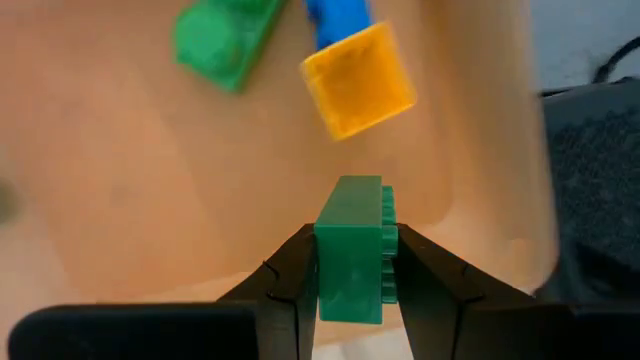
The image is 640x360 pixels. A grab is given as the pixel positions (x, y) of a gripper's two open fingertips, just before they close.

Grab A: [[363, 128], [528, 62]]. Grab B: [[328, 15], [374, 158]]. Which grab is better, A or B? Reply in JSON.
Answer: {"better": "B", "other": "finger_hits_object"}

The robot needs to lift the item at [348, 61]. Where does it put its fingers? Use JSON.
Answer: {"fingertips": [[295, 116], [406, 63]]}

